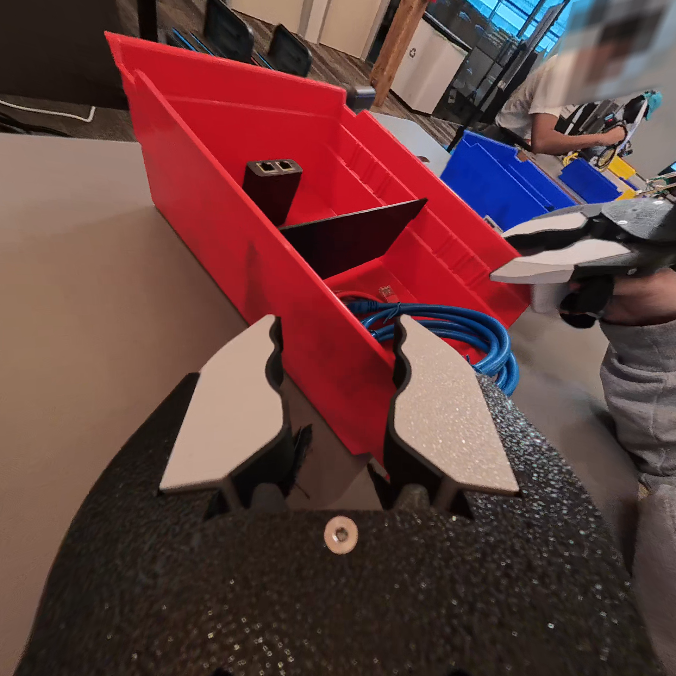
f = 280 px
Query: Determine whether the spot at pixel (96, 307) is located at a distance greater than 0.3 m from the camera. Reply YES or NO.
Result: NO
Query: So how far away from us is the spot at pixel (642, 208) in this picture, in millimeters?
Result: 238 mm or so.
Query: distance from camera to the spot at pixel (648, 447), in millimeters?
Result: That's 313 mm.
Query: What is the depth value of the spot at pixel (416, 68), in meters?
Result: The camera is 3.569 m from the spot at pixel (416, 68).
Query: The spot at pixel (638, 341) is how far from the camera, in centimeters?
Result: Looks like 27.8 cm.
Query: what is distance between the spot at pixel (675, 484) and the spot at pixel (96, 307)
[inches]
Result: Approximately 21.5 in.
